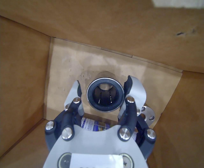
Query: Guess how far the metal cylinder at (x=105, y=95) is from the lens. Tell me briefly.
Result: Roughly 12.8 cm from the viewpoint.
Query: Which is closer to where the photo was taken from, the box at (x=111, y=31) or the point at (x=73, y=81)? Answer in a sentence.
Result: I'd say the box at (x=111, y=31).
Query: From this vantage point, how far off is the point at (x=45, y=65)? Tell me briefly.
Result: Approximately 16.3 cm.
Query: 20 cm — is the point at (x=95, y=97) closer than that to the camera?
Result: yep
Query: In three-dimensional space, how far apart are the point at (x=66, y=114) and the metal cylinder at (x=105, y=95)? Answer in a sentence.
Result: I'd say 6.9 cm.
